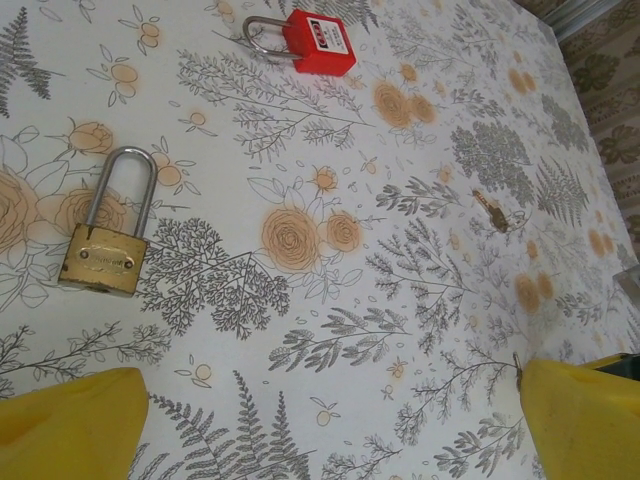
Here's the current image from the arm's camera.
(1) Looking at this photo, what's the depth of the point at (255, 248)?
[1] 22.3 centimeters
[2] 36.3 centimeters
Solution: 1
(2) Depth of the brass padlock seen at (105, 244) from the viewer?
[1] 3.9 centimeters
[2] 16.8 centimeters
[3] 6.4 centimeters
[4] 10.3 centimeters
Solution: 2
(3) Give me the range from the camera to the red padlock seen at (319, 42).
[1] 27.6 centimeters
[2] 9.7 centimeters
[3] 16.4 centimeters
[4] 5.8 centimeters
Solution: 1
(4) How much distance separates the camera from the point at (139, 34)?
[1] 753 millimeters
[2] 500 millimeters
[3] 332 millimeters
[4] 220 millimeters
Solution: 4
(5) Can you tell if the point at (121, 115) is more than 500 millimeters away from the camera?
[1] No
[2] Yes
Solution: 1
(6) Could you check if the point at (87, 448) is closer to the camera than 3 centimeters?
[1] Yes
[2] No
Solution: 2
